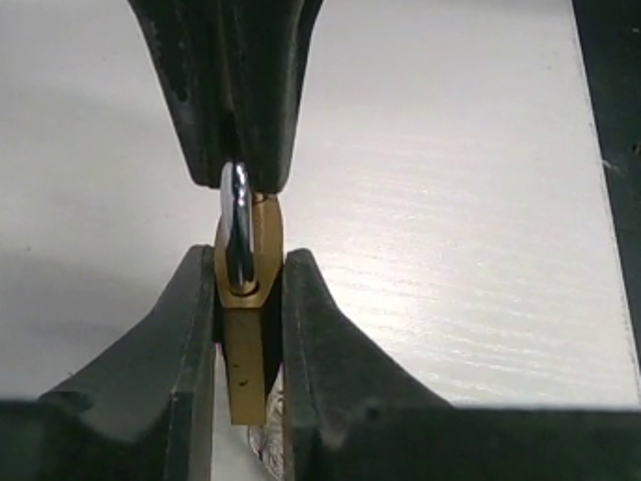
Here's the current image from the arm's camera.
Tell me the distance from the camera to point (41, 34). A rough figure will do.
=> 21 centimeters
Where along the depth axis is point (498, 94), counting from the camera? A rough figure will do.
=> 23 centimeters
From where the camera stands, is point (384, 109) or point (8, 159) closer?
=> Point (8, 159)
Estimate how far point (135, 157) lies from point (340, 398) in the physical scene. A rough figure will do.
=> 13 centimeters
depth of point (340, 398)
A rough figure will do.
=> 8 centimeters
